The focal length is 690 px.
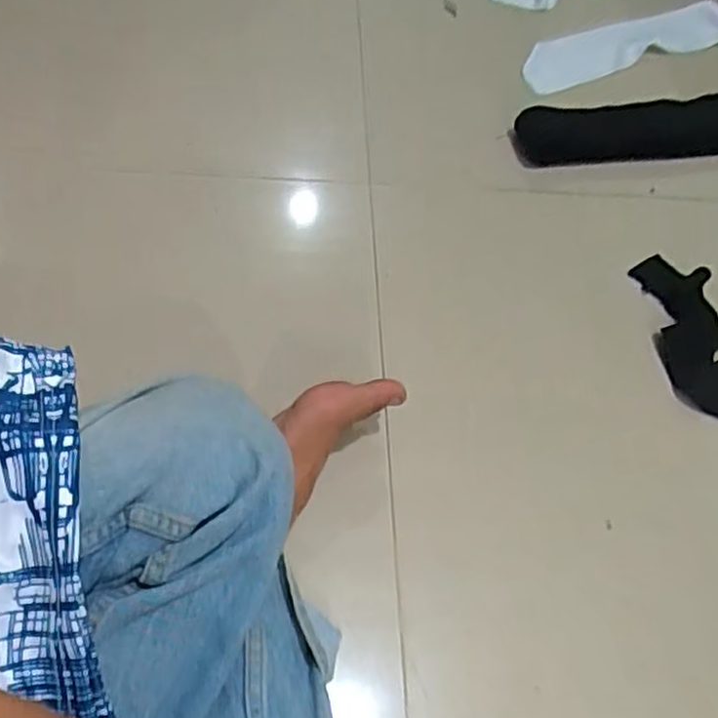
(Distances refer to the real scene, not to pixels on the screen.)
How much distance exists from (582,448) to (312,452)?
0.824ft

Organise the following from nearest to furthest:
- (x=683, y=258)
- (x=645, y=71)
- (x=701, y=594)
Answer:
(x=701, y=594) < (x=683, y=258) < (x=645, y=71)

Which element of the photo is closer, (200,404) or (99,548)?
(99,548)

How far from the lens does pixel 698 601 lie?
0.580 m

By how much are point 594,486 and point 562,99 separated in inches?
17.51

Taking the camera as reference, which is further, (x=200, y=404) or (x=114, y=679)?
(x=200, y=404)

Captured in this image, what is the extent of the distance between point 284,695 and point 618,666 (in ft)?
0.882

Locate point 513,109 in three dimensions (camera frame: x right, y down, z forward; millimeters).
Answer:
(164, -273, 829)

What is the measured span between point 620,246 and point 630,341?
12.3 centimetres

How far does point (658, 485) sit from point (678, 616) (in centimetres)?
10.7

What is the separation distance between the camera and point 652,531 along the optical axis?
0.599 metres

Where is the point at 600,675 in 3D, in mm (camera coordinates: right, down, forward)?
(176, 238, 531)

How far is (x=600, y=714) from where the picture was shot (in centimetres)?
51.8

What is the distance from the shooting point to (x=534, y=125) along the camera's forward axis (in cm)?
79.7

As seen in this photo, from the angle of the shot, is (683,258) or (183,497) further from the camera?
(683,258)

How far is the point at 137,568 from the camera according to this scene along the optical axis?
36.6cm

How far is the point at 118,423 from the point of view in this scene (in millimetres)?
395

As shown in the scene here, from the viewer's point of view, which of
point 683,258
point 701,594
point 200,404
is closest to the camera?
point 200,404

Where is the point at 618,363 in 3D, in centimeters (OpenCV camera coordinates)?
(22.7, 0.8, 66.3)

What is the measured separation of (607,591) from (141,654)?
37.3cm

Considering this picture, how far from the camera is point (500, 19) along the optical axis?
0.905m

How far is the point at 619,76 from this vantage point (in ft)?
2.881

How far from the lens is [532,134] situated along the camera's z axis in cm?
79.6
